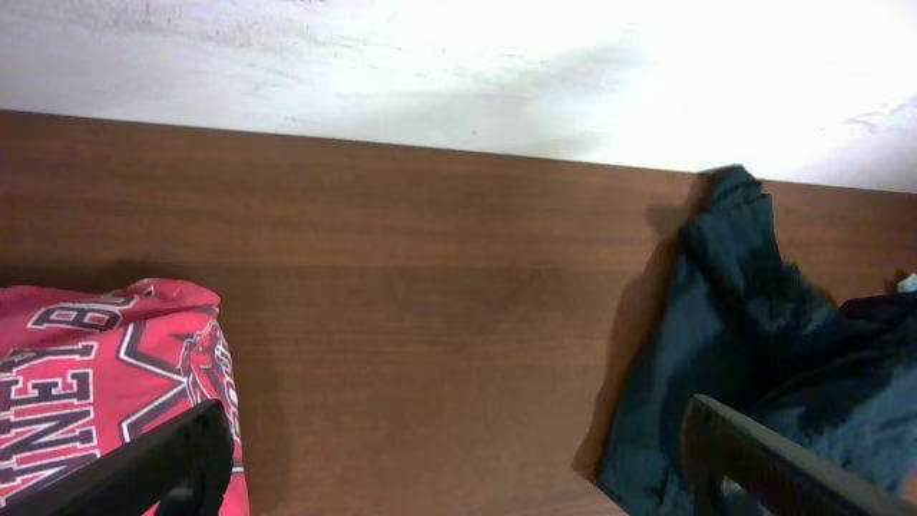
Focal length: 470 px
Please tell me the depth of the fabric at (116, 357) as seen from the camera.
30.6 centimetres

